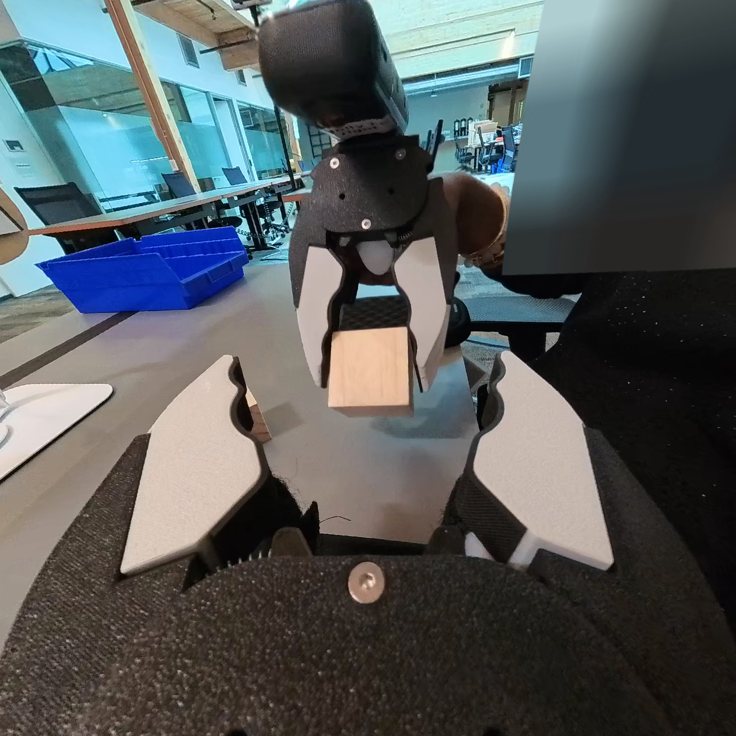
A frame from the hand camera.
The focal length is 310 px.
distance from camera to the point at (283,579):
2.0 inches
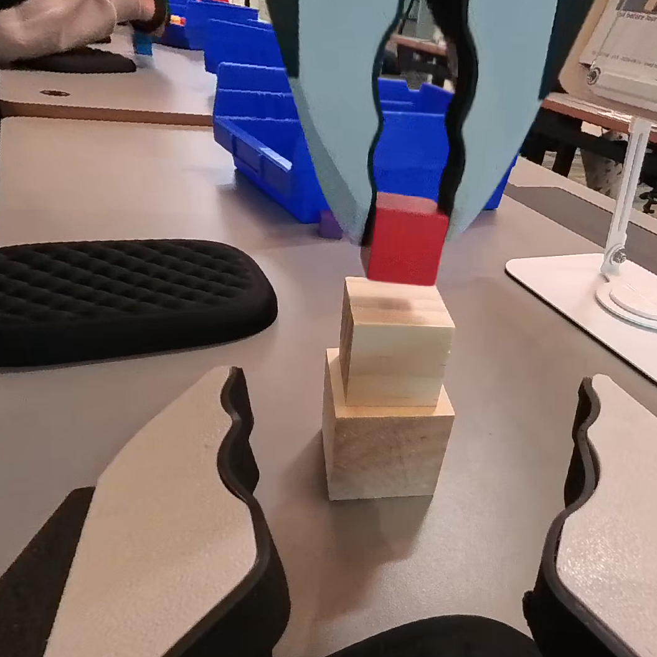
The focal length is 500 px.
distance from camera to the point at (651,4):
14.6 inches
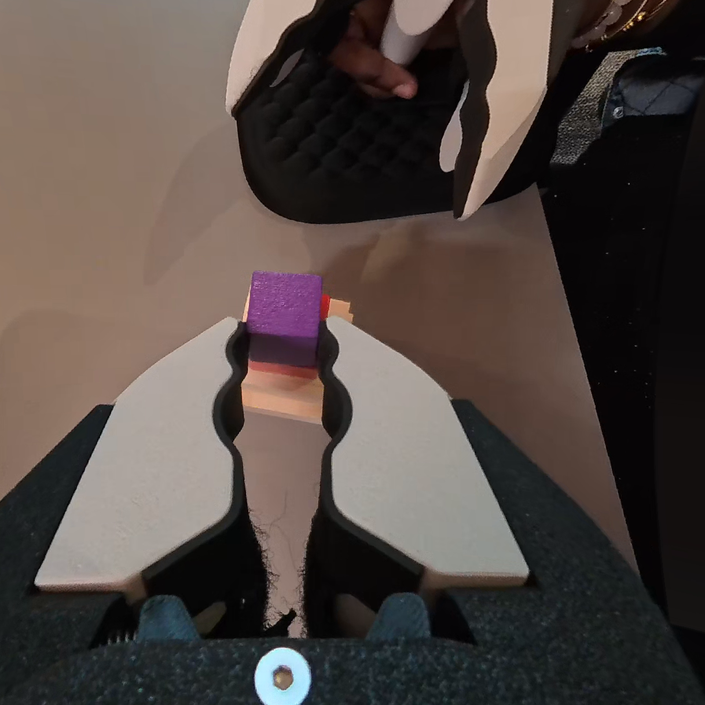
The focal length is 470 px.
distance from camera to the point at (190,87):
11.2 inches
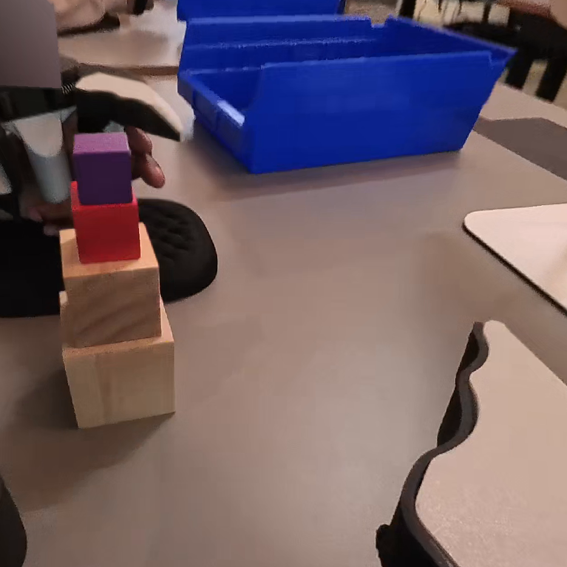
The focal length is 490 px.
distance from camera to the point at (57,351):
10.6 inches
